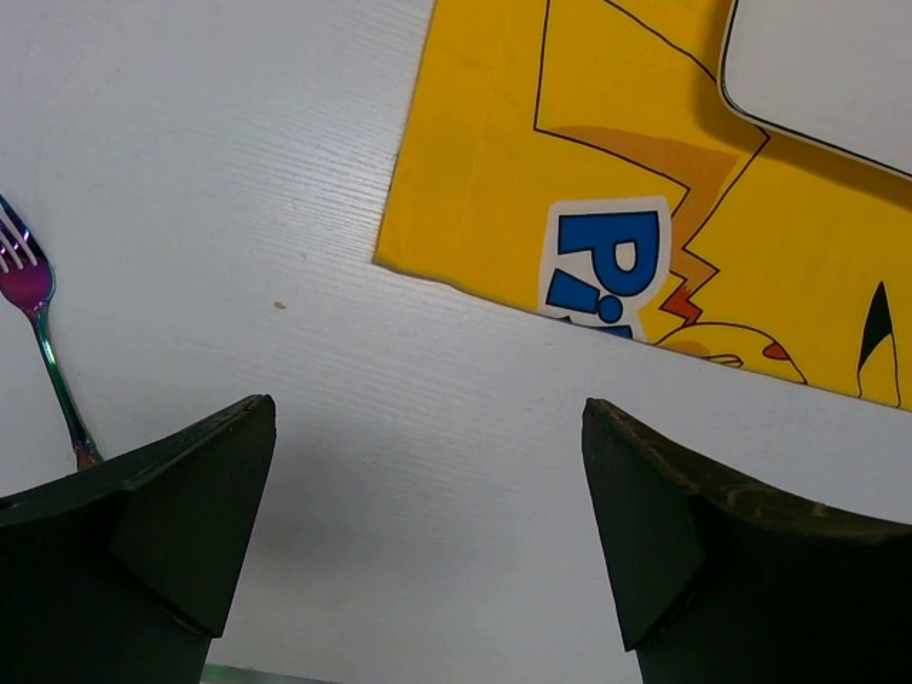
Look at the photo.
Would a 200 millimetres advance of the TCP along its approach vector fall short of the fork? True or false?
false

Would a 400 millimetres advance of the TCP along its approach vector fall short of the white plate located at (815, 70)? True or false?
false

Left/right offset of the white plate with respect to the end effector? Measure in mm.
right 232 millimetres

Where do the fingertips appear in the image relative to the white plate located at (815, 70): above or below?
below

